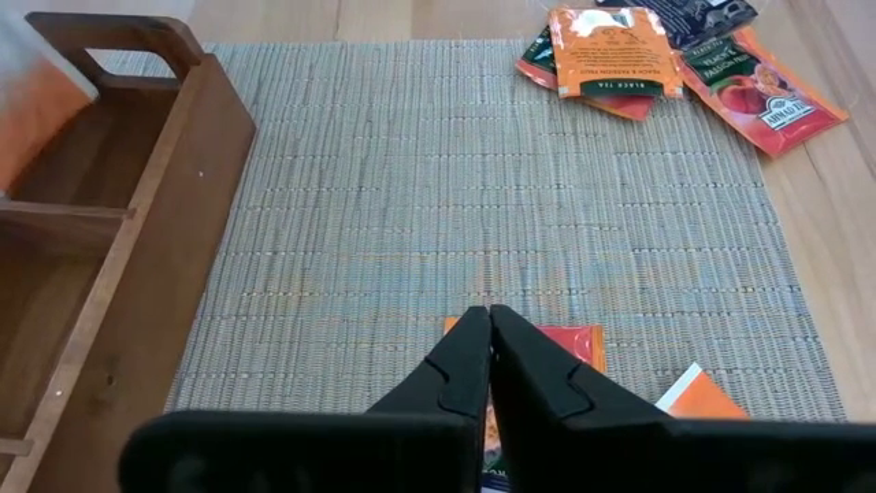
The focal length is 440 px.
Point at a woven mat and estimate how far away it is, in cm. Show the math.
Position in the image: (478, 178)
Edges: (229, 222), (782, 232)
Span in pixels = sqrt((782 - 229)^2 + (232 - 222)^2) = 553 px
Physical span ≈ 26.4 cm
Distance from the camera = focal length * physical span / span in pixels = 440 * 26.4 / 553 = 21.0 cm
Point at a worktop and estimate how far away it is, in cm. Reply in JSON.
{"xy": [835, 247], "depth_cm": 20.5}
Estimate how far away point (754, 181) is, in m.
0.221
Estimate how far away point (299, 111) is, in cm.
24.3
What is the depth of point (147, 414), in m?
0.165
